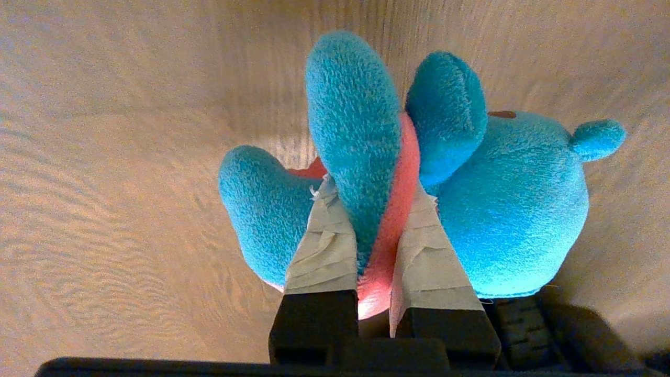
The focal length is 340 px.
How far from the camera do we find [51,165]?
0.920 feet

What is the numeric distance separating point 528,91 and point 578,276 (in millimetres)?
454

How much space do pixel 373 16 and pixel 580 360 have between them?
1.524 ft

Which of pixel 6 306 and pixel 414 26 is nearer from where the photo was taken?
pixel 414 26

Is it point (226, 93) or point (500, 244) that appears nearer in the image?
point (500, 244)

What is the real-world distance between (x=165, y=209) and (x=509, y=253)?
311mm

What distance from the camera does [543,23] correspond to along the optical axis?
278 millimetres

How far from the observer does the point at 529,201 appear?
0.14 m

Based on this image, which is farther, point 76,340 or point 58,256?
point 76,340

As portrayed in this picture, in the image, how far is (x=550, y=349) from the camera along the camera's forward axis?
16.79 inches

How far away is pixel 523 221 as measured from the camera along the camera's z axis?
0.452ft

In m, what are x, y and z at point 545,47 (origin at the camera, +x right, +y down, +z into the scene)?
(0.183, -0.126, 0.293)

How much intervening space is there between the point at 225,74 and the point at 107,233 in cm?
21.6

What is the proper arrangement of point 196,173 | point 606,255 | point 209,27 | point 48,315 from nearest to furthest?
1. point 209,27
2. point 196,173
3. point 48,315
4. point 606,255

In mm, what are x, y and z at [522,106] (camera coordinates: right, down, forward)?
(183, -86, 332)

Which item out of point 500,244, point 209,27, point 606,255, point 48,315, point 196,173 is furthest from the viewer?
point 606,255

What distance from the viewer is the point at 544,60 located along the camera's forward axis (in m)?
0.30

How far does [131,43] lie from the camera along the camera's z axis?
0.758 ft

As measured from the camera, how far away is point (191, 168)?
31.0 centimetres

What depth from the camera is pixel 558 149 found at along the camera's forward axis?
0.14 m

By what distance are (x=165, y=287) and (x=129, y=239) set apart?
0.10 meters

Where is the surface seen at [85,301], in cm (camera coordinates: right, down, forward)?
(-30.9, 13.3, 41.4)

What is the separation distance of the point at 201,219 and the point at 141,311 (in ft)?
0.67
